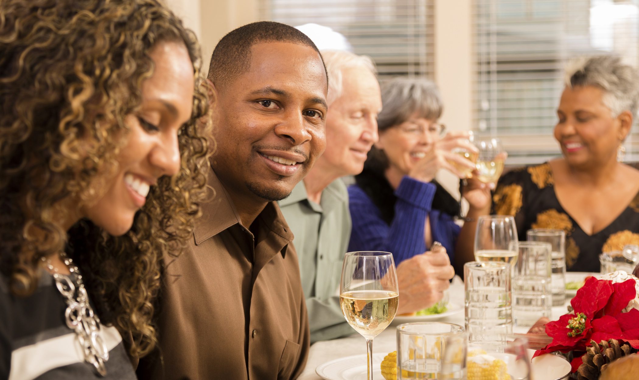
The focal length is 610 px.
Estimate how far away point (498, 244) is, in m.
1.735
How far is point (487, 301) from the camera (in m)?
1.375
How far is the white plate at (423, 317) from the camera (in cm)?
160.0
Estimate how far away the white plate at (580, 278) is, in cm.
207.4
